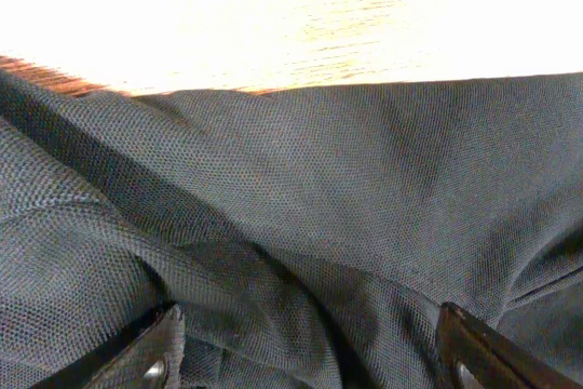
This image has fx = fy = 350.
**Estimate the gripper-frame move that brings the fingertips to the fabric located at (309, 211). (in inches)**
left 0.0 / up 0.6 / forward 1.3

